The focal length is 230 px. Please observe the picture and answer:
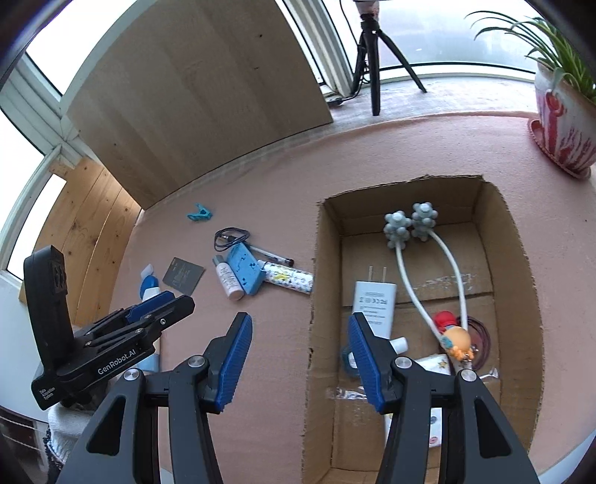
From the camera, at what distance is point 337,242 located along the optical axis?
230mm

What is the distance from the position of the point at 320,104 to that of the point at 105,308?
25.98 inches

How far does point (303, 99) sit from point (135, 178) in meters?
0.451

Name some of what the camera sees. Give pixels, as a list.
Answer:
- black tripod (373,60)

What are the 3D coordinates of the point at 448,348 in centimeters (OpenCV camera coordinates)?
(10.9, 6.6, 13.3)

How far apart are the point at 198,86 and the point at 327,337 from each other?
0.447m

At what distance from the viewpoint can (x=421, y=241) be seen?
20.8 centimetres

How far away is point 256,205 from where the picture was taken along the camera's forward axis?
1.106 ft

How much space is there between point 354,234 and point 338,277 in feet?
0.174

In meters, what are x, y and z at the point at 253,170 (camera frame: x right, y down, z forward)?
(-0.081, -0.158, 0.383)

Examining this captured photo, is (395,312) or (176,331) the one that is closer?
(395,312)

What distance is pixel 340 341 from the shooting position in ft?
0.662

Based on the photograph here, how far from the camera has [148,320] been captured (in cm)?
14.8

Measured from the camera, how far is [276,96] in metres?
0.328

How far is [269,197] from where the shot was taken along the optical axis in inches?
13.06

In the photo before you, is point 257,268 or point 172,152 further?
point 172,152

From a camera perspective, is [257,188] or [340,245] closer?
[340,245]

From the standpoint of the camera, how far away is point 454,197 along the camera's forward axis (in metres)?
0.175
